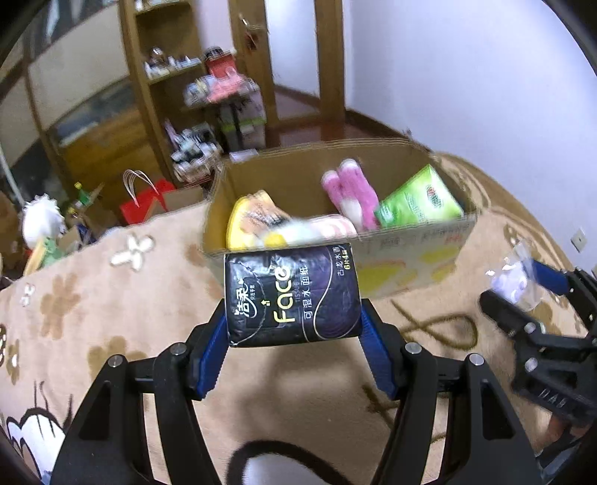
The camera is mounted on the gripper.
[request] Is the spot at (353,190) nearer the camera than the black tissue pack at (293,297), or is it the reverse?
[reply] The black tissue pack
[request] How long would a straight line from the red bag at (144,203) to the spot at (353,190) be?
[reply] Around 78.4 cm
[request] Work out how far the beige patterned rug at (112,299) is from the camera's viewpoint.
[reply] Around 25.1 cm
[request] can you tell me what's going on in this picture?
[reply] a black gripper is holding a dark pack of face tissues in front of an open cardboard box with a few colorful items in it, in a cluttered room.
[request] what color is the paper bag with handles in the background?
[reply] red
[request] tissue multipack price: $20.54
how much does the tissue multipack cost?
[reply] the tissue multipack costs $20.54.
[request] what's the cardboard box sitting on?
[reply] a beige patterned blanket
